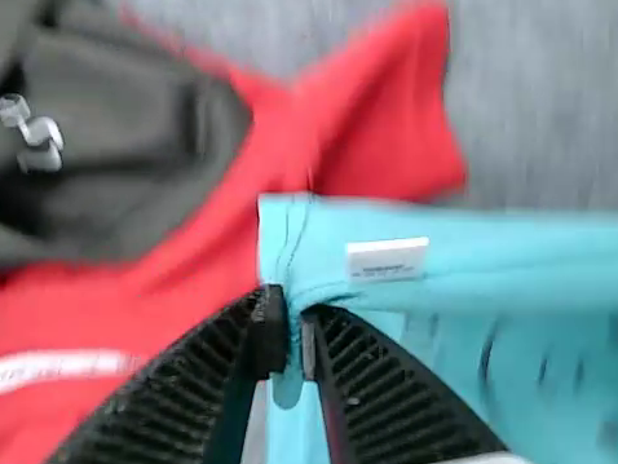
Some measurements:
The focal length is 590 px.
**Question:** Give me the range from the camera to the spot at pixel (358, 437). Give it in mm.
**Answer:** around 88 mm

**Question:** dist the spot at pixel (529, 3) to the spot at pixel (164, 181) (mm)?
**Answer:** around 163 mm

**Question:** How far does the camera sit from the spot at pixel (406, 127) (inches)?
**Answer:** around 9.1 in

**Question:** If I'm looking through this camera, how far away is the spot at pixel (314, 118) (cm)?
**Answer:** around 21.5 cm

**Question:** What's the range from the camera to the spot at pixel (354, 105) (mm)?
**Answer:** around 218 mm

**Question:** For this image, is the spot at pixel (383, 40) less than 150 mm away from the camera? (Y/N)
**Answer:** N

